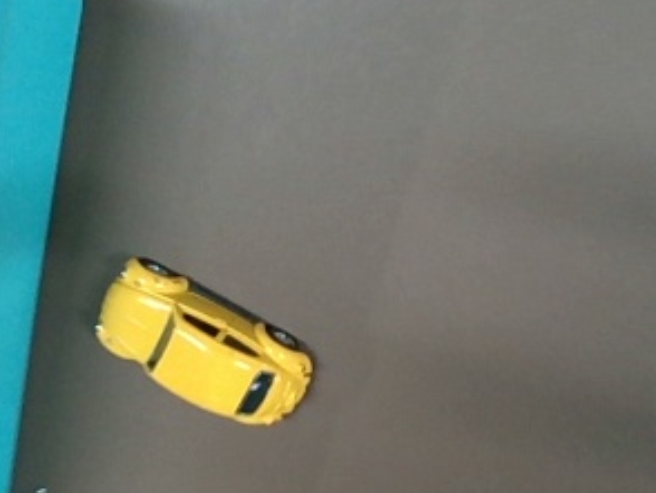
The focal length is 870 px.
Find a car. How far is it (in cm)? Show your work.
Location: (204, 344)
Edge pixels: (105, 293), (299, 403)
Size in pixels = √((299 - 105)² + (403 - 293)²) = 223 px
Physical size ≈ 10.6 cm
Distance = focal length × physical size / size in pixels = 870 × 10.6 / 223 = 41.4 cm
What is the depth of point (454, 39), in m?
0.38
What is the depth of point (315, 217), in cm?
40.9
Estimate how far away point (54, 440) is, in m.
0.46
